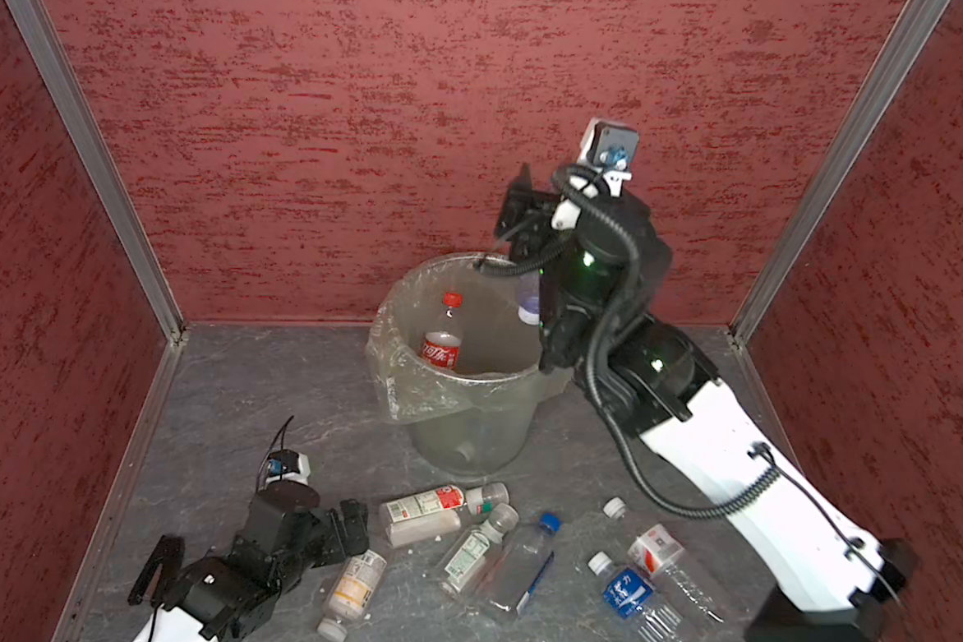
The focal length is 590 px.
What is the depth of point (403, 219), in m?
1.067
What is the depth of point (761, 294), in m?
1.177
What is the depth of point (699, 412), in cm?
44.6
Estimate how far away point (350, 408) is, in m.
1.105
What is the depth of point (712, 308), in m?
1.224
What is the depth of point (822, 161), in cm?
97.2
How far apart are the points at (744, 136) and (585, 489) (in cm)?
62.1
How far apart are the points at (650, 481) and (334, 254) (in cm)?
70.7
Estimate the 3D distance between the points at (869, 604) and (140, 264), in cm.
118.0
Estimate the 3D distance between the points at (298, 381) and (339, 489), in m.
0.255
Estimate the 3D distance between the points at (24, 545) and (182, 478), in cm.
24.5
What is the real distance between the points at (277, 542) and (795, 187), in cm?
101.5
